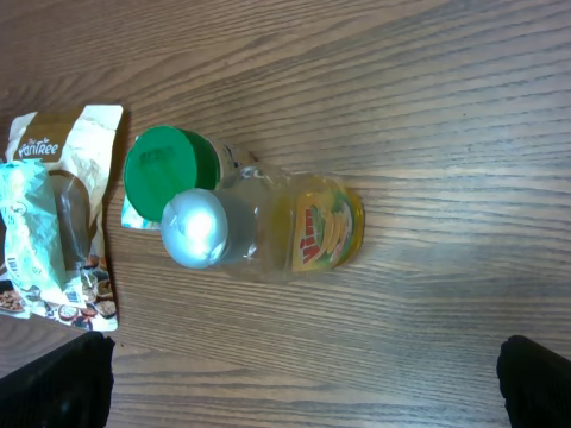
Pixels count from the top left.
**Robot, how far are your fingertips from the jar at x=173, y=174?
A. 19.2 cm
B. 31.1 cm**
A. 19.2 cm

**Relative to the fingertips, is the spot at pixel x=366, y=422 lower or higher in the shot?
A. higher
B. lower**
B. lower

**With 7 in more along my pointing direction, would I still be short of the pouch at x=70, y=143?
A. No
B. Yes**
B. Yes

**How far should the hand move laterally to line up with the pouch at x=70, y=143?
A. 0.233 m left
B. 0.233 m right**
A. 0.233 m left

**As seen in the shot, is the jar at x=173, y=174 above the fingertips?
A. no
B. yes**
B. yes

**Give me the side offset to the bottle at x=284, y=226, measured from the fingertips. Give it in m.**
0.014 m left.

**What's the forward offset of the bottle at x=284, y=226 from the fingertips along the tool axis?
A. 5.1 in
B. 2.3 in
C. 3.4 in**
C. 3.4 in

